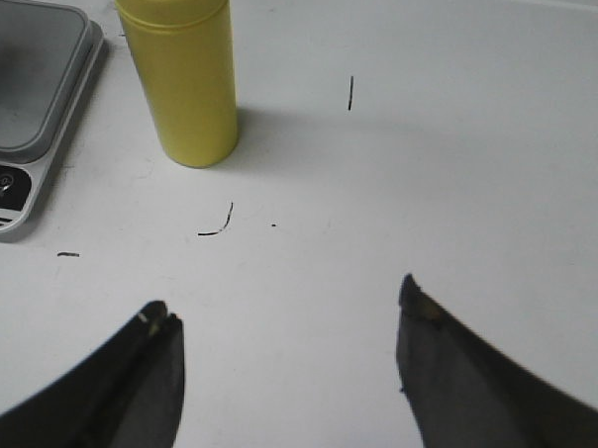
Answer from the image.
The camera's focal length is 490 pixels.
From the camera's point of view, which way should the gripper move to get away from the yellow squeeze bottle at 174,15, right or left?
right

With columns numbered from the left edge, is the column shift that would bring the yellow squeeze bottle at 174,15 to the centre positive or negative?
positive

